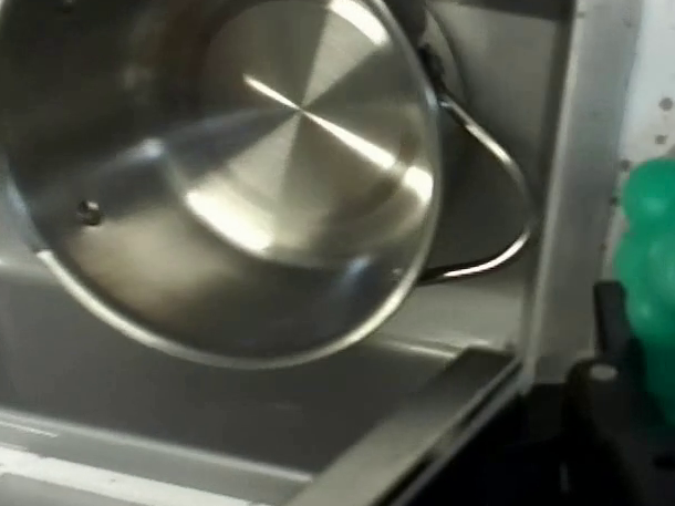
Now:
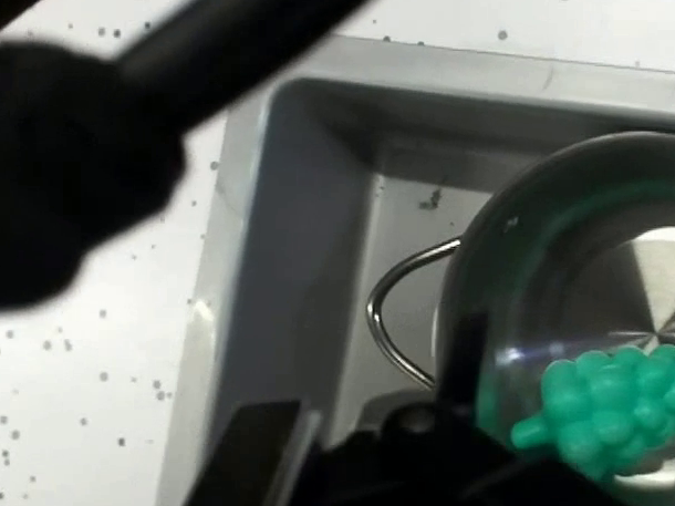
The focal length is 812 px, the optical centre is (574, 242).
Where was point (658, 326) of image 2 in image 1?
[302, 102]
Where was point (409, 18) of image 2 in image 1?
out of view
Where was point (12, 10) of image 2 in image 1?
out of view
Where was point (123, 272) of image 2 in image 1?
out of view
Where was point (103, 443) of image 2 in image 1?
out of view
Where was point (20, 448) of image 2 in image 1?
out of view
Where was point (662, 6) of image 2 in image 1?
out of view
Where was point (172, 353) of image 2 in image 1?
out of view
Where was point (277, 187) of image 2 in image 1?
out of view
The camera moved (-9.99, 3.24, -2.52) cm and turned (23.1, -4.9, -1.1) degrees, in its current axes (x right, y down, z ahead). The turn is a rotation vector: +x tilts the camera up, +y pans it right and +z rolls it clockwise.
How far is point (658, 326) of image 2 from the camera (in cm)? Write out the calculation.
Same point in image 1: (302, 102)
Lens distortion: small
With the camera's turn undone = (302, 102) rotated by (-23.1, 4.9, 1.1) degrees = (375, 429)
Shift in x = 375 - 658 = -283 px
Pixels from centre = 375 - 574 = -199 px
Depth = (focal length × move right - pixels from centre × move ahead) / shift = (812 × (-9.99) - (-199) × (-2.52)) / (-283) = (-8111.88 - 501.48) / (-283) = -8613.36 / (-283) = 30.4 cm
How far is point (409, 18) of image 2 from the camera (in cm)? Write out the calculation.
Same point in image 1: out of view, so can't triangulate
Depth ≈ 25.5 cm
